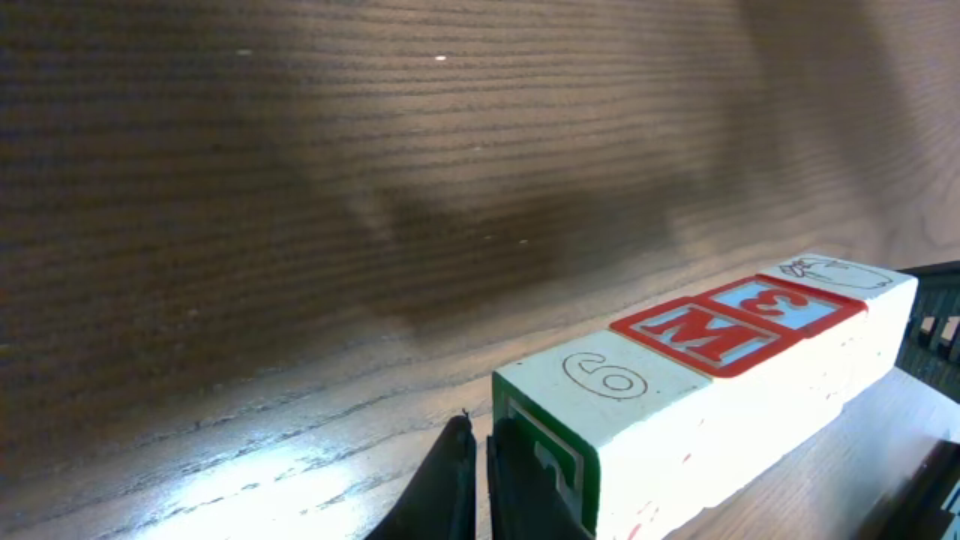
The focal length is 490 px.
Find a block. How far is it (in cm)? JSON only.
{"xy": [668, 404], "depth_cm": 8.2}
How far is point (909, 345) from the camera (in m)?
0.148
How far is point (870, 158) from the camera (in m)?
0.309
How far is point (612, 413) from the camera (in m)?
0.080
